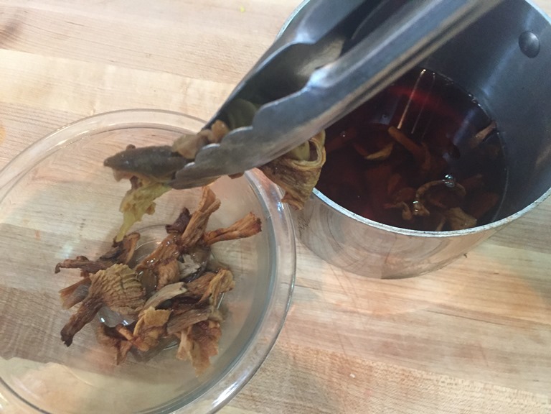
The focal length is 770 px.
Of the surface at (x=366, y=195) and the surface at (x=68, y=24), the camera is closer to the surface at (x=366, y=195).
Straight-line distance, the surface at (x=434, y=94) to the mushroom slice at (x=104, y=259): 0.183m.
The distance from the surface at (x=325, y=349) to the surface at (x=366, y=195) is 0.074m.
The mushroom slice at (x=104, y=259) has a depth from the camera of 0.356m.
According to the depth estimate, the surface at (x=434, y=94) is 0.390m from the camera.
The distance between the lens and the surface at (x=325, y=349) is 0.354m.
